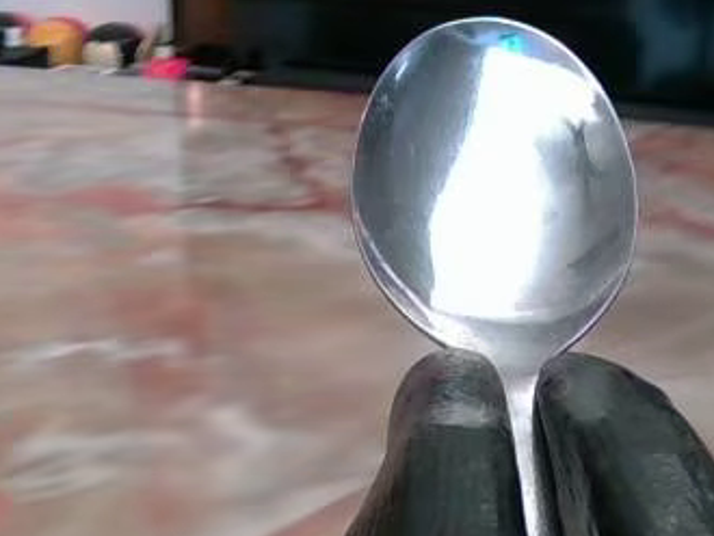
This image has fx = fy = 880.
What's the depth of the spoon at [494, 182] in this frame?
Around 4.9 inches
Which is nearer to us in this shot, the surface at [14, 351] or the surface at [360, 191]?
The surface at [360, 191]
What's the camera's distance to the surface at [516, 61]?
Around 5.1 inches
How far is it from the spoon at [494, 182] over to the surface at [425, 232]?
Around 0.5 inches
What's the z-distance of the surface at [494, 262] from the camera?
Around 4.7 inches
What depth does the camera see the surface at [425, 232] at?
Around 4.8 inches
